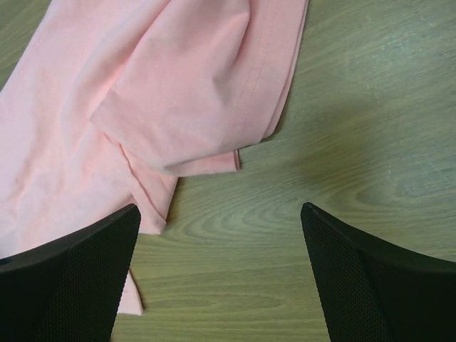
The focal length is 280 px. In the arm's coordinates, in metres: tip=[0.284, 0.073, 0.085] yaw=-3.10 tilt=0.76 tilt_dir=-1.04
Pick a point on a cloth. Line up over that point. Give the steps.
Cloth: pixel (129, 96)
Where the gripper would land: (260, 179)
Error right in the picture ≈ -0.104 m
Error up in the picture ≈ 0.064 m
Picture right, in the arm's axes = (cos(yaw), sin(yaw)) = (cos(-3.10), sin(-3.10)) = (-0.999, -0.042)
Picture up, in the arm's axes = (-sin(yaw), cos(yaw)) = (0.042, -0.999)
Move = error right * picture right + error up * picture up = -0.104 * (-0.999, -0.042) + 0.064 * (0.042, -0.999) = (0.107, -0.060) m
New position = tip + move = (0.284, 0.073) + (0.107, -0.060) = (0.391, 0.013) m
Distance to move = sqrt(0.107^2 + (-0.060)^2) = 0.123 m
Lined up to begin with (within 0.02 m)? 0.123 >= 0.02, so no
